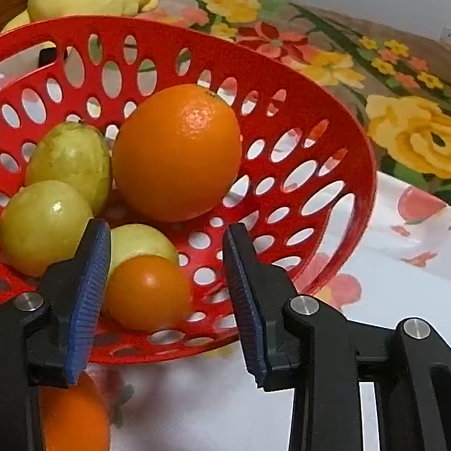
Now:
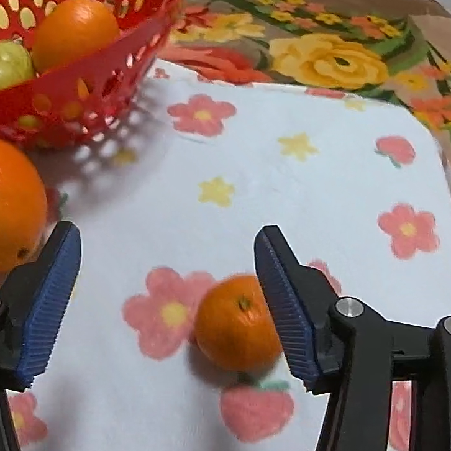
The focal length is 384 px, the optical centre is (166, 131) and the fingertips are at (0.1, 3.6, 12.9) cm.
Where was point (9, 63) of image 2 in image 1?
[76, 173]
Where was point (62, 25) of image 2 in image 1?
[163, 134]
